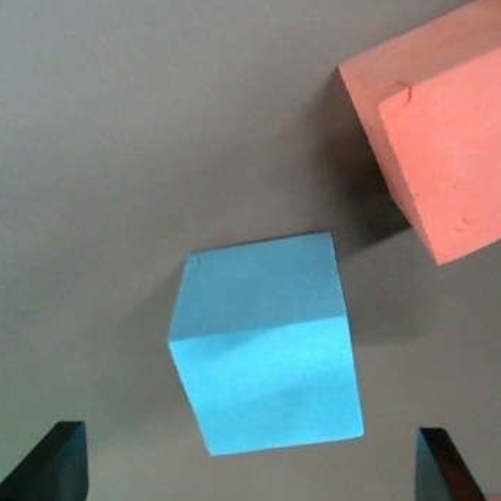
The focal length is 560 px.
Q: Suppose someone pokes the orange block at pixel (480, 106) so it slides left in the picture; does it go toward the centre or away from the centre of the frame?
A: toward the centre
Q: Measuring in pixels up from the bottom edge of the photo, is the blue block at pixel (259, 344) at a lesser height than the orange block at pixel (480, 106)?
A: yes
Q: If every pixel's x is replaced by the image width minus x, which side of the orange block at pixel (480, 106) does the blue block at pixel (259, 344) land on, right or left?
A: right
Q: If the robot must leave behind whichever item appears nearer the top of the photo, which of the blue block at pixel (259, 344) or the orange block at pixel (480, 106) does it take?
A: the blue block
